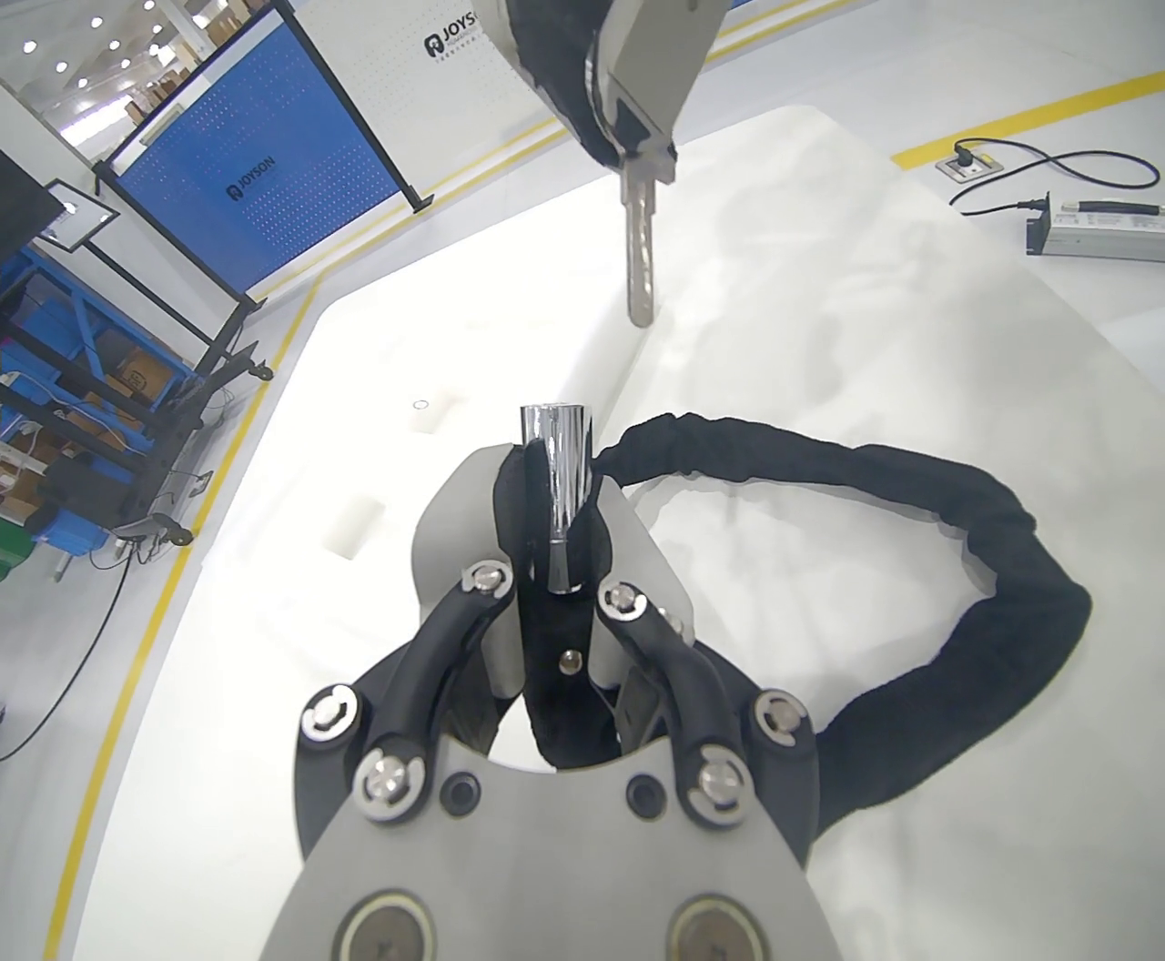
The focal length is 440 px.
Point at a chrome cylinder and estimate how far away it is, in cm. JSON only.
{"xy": [556, 431], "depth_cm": 11.0}
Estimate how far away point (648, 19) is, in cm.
7.7
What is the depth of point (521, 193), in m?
2.100
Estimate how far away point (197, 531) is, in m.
1.696
